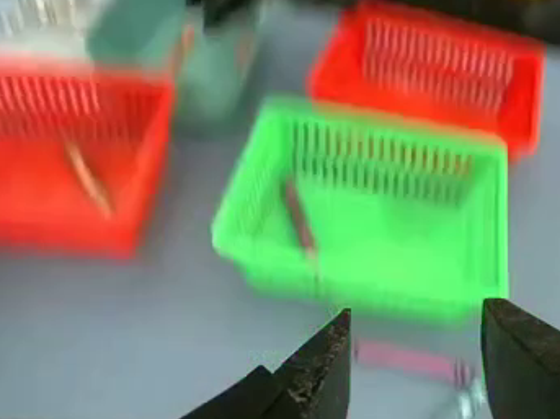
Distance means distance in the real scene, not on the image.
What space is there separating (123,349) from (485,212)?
0.721ft

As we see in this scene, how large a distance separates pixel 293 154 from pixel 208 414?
29.6 centimetres

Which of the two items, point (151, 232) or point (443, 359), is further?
point (151, 232)

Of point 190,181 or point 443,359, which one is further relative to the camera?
point 190,181

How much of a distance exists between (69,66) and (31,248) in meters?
0.12

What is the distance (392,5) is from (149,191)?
0.982 ft

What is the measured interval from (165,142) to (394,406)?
0.696ft

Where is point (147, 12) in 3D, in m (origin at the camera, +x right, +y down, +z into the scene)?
(-0.104, -0.159, 0.451)

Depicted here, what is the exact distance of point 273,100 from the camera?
42.2 cm

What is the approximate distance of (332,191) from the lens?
362 mm

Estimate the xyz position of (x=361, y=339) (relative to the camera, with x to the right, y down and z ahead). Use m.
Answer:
(0.047, 0.075, 0.296)

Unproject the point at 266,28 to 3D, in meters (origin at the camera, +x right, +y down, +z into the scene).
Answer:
(-0.010, -0.160, 0.479)

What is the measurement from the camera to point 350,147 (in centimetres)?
33.7

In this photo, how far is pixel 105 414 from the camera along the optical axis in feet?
0.90

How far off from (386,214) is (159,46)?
0.24 metres

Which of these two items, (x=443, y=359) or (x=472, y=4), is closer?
(x=443, y=359)

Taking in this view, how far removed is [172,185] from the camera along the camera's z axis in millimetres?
369

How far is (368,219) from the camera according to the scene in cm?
34.7

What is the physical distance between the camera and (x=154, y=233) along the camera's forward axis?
0.34 meters

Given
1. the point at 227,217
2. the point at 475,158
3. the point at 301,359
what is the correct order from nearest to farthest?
the point at 301,359, the point at 227,217, the point at 475,158

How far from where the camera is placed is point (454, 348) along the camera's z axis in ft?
0.95

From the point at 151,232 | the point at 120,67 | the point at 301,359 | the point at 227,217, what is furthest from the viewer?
the point at 120,67

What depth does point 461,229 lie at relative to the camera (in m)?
0.34
